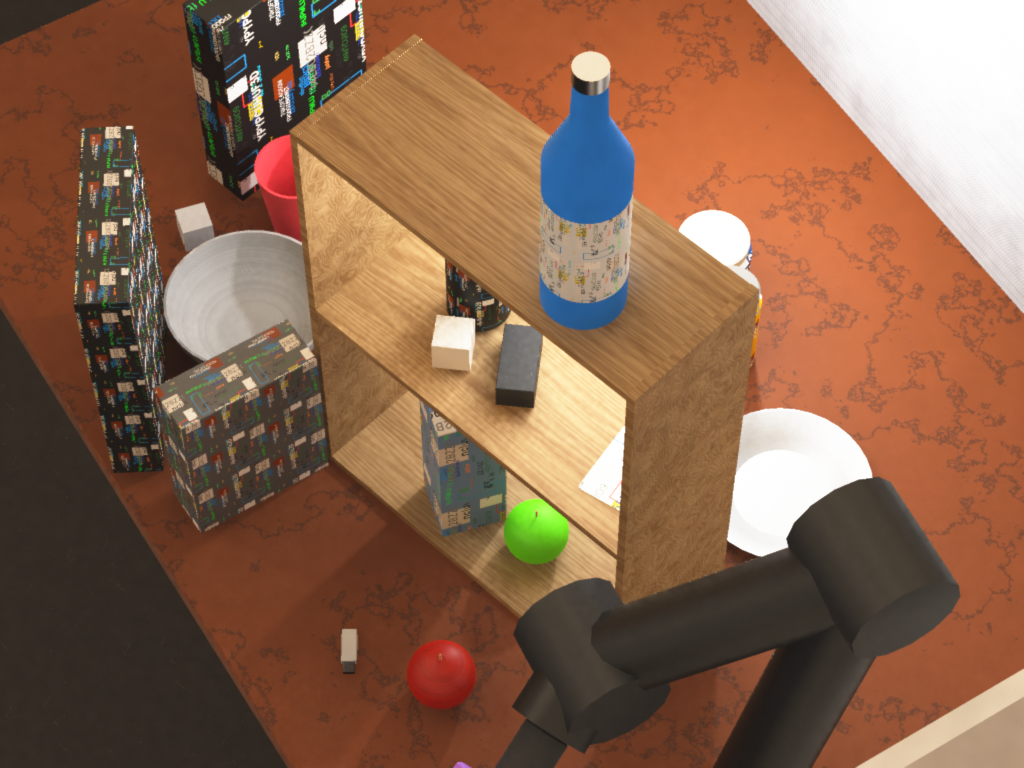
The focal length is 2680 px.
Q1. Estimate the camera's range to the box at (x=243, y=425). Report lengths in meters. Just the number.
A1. 2.71

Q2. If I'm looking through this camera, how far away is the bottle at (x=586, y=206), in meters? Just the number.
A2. 2.15

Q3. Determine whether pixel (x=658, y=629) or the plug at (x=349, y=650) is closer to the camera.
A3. pixel (x=658, y=629)

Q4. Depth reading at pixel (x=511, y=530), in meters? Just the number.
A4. 2.75

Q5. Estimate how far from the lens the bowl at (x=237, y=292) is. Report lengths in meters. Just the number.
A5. 2.99

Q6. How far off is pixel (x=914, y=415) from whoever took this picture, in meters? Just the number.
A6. 2.90

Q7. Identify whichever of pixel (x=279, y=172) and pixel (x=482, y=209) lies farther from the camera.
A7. pixel (x=279, y=172)

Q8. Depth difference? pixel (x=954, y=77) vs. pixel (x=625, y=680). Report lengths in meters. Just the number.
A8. 0.61

